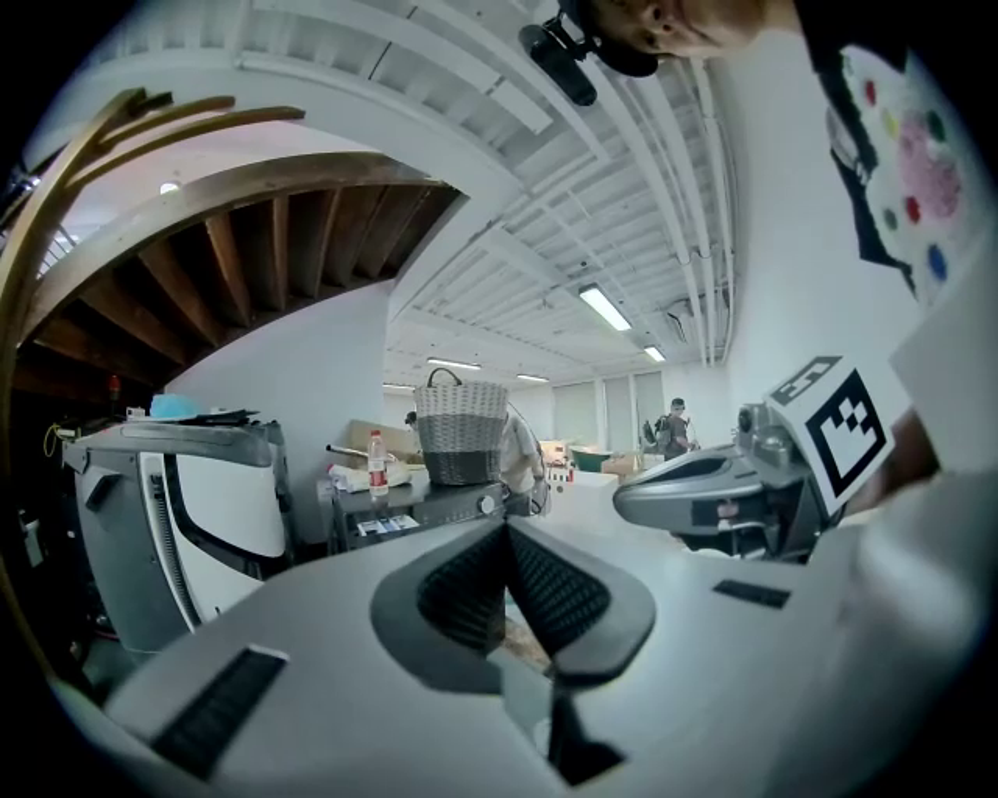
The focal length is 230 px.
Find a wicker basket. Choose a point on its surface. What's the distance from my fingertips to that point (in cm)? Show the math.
Where the fingertips would meet: pixel (515, 506), depth ≈ 11.0 cm
Wicker basket: pixel (459, 438), depth ≈ 89.8 cm
Ahead = object depth − fingertip depth = 89.8 − 11.0 = 78.8 cm
Right of the fingertips ≈ -16.5 cm
Down from the fingertips ≈ 10.3 cm
Straight-line distance = √(ahead² + right² + down²) = √(78.8² + (-16.5)² + 10.3²) = 81.2 cm
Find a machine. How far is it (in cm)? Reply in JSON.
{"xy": [421, 507], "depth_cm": 67.3}
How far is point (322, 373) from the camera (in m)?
1.627
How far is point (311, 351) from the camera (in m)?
1.559
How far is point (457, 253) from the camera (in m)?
1.609
